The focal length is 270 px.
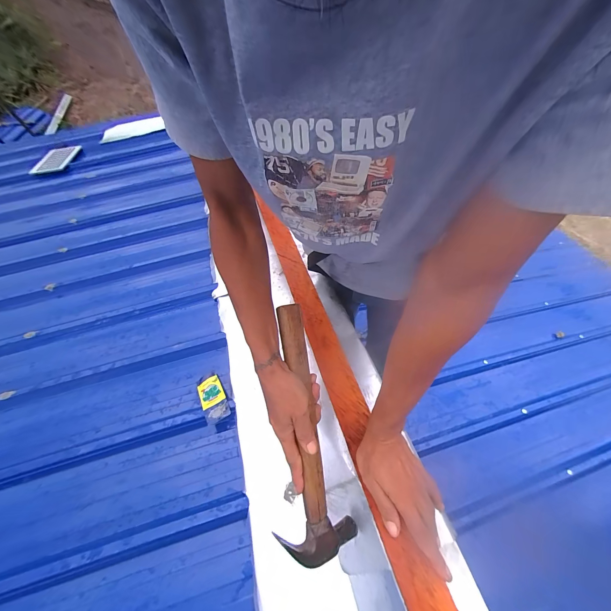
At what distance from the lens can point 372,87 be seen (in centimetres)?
16.5

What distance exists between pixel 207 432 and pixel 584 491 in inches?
57.54

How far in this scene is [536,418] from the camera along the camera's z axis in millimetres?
1232

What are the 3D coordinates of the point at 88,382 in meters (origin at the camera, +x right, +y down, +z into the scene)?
(-0.698, 0.246, 0.856)

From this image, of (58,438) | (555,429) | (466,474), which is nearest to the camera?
(58,438)

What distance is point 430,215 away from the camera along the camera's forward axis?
244mm

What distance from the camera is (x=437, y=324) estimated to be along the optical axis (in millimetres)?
256

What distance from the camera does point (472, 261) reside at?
0.212m

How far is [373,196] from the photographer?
0.249m

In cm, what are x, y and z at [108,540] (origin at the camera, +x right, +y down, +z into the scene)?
(-46.0, 54.8, 62.2)

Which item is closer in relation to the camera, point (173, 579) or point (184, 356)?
point (173, 579)

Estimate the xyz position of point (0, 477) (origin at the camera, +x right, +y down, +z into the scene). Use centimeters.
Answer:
(-79.6, 45.0, 69.5)

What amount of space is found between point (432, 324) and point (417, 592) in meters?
0.320

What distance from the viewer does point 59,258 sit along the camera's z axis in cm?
126.4

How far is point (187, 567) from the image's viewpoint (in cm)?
59.3

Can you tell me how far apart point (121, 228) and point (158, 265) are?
48.1 centimetres

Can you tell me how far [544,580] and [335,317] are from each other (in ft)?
4.052

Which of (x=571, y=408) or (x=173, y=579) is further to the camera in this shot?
(x=571, y=408)

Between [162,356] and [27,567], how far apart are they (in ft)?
1.750

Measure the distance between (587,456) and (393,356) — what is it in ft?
4.884

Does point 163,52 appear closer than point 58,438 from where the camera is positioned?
Yes

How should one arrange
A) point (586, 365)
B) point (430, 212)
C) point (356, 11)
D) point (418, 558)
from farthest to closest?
point (586, 365) > point (418, 558) > point (430, 212) > point (356, 11)

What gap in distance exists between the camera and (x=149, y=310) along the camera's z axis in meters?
1.053
